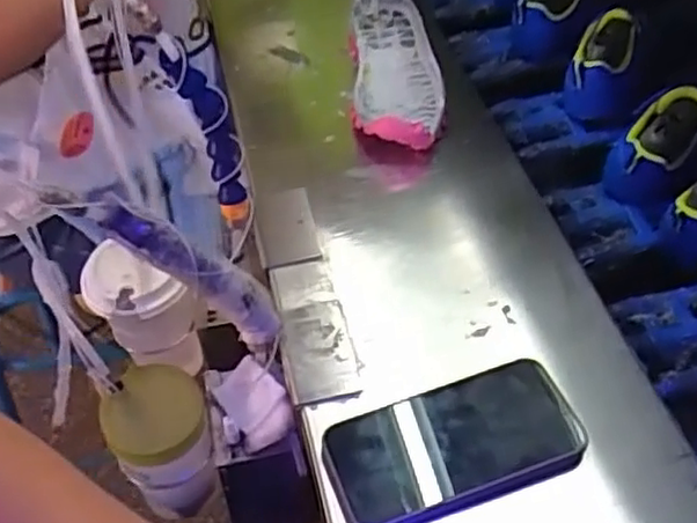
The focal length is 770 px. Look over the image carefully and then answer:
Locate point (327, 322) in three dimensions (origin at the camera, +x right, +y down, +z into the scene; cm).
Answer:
(-1.6, 4.6, 58.2)

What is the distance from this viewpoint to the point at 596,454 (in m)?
0.509

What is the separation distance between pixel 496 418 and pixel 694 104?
0.381 metres

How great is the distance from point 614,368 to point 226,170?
0.342 meters

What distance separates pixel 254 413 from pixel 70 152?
0.392 metres

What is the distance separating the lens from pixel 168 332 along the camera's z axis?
2.228 feet

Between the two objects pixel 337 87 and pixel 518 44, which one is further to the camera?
pixel 518 44

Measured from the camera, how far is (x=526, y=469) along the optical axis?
1.583ft

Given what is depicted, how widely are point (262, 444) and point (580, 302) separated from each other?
27.1 cm

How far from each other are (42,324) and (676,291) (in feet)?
2.403

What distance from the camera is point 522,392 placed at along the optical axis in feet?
1.702

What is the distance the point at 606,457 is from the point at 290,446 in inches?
8.80

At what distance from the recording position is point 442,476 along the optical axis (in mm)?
478

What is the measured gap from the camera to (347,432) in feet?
1.658

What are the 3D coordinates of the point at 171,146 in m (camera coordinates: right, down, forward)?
(-0.192, -0.125, 0.850)

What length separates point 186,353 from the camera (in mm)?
708

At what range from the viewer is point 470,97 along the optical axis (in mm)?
933

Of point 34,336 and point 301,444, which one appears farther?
point 34,336

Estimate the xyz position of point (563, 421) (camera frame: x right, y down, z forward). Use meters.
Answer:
(0.140, 0.105, 0.497)

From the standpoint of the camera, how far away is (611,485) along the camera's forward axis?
1.640 ft

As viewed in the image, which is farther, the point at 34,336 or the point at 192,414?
the point at 34,336

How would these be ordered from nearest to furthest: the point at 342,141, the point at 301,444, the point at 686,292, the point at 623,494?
the point at 623,494, the point at 301,444, the point at 686,292, the point at 342,141

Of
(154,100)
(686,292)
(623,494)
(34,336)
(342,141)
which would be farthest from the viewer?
(34,336)
